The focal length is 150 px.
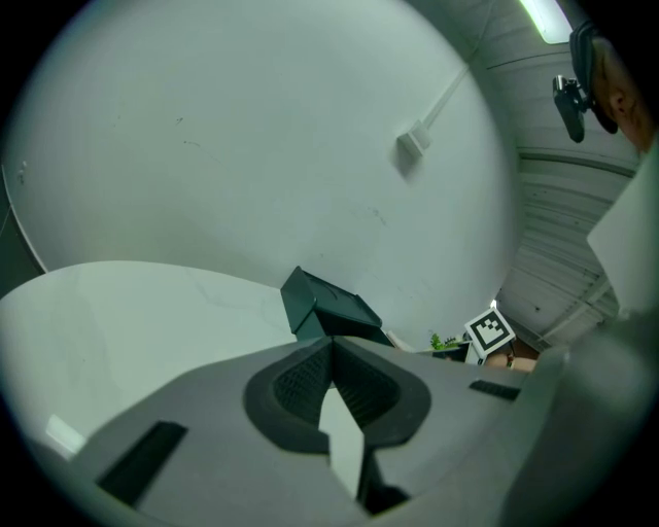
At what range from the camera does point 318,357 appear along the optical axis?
0.280 ft

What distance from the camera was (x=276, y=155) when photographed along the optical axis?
302 millimetres

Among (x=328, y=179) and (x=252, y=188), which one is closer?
(x=252, y=188)

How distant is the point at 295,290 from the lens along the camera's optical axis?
0.325m

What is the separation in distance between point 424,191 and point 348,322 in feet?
1.600

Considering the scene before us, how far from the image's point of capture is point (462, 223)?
58.5 centimetres

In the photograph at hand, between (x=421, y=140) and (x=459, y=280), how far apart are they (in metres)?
0.772

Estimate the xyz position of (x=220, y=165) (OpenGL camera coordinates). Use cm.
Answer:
(-24.3, 21.8, -27.0)

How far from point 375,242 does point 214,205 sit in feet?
1.446

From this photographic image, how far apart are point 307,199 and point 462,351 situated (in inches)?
17.38

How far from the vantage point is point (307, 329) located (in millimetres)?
249

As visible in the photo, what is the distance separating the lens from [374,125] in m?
0.332

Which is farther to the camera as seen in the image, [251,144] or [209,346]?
[251,144]

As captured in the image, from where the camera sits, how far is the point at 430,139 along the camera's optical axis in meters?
0.346

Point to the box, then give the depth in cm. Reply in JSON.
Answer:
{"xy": [327, 309], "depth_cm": 28.8}

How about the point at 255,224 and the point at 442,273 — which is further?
the point at 442,273

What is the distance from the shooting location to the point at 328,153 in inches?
13.11

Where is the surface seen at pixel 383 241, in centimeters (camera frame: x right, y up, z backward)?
(16.8, 6.9, -47.3)
